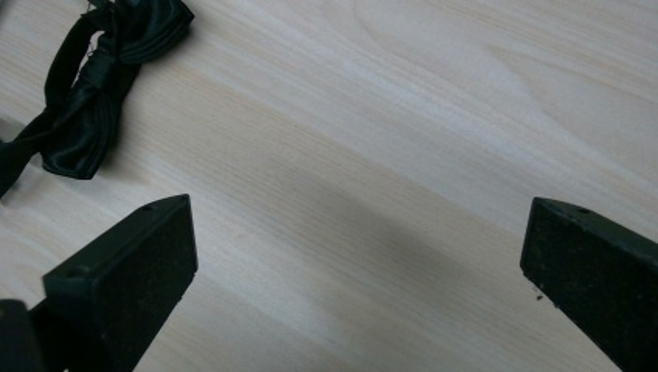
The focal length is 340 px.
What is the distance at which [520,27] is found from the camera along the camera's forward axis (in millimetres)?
148

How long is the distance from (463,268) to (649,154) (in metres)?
0.088

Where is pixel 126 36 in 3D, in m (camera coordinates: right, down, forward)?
(-0.091, -0.068, 0.151)

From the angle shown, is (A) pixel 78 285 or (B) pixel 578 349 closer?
(A) pixel 78 285

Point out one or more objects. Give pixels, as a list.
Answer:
- bow tie (96, 93)

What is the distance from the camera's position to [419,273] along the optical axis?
0.142 metres

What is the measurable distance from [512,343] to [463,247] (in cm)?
4.2

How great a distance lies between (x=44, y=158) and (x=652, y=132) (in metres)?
0.255

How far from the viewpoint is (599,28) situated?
14.4 centimetres

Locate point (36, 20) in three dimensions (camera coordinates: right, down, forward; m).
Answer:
(-0.156, -0.088, 0.180)

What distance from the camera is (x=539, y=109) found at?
0.469 feet

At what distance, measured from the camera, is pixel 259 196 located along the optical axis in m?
0.154

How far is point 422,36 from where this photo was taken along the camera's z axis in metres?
0.153

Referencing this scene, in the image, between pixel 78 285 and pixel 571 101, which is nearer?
pixel 78 285

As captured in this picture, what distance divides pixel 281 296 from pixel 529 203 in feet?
0.370

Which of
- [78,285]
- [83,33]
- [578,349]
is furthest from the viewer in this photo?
[83,33]

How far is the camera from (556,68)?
0.474ft

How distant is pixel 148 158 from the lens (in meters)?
0.163
